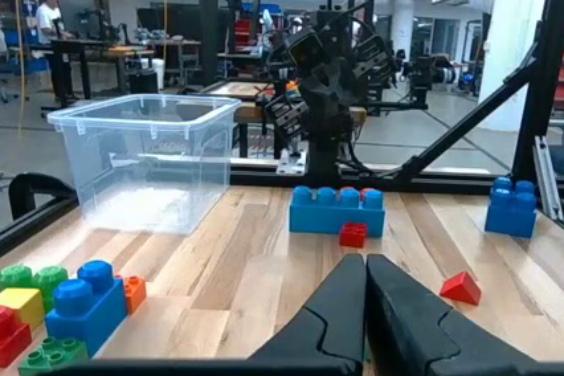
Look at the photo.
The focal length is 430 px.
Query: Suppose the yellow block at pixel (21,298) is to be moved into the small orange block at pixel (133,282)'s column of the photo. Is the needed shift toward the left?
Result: no
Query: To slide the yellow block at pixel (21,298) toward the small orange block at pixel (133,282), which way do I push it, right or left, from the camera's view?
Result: right
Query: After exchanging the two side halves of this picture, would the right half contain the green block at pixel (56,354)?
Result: yes
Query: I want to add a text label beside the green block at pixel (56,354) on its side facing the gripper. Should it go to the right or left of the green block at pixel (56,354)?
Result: right
